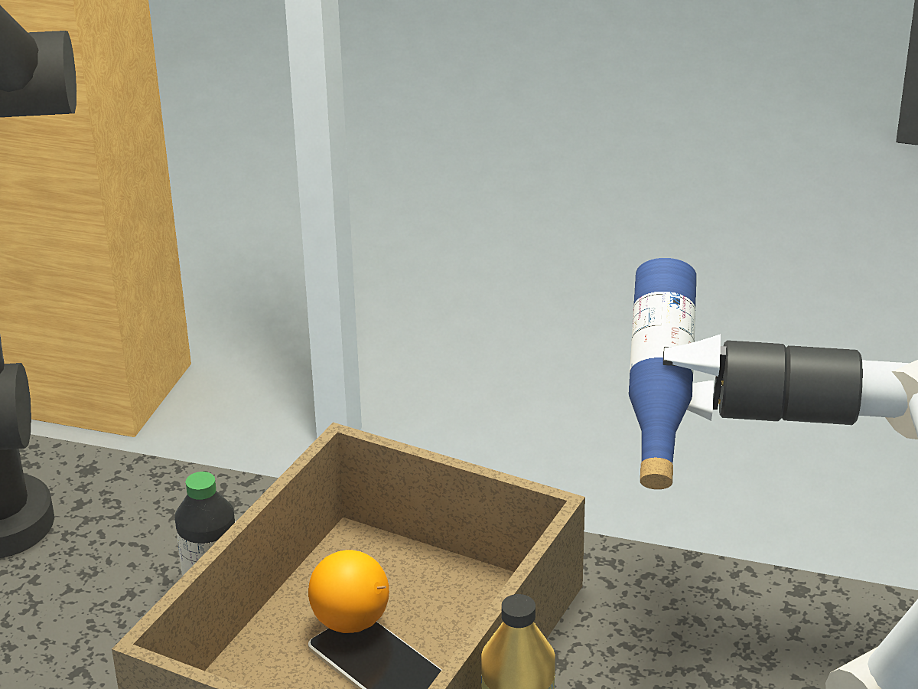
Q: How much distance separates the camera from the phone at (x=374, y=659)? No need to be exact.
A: Approx. 1.8 m.
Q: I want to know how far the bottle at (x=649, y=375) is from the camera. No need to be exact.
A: Approx. 1.6 m.
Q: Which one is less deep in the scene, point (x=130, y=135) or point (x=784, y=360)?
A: Point (x=784, y=360).
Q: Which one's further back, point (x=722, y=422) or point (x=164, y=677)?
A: Point (x=722, y=422).
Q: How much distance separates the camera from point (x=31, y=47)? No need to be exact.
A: Approx. 1.9 m.
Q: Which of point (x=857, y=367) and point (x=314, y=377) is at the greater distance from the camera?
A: Point (x=314, y=377).
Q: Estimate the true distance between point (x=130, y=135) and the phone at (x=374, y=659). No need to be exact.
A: Approx. 1.7 m.
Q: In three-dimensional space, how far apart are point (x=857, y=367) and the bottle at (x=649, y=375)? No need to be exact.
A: Approx. 0.2 m.
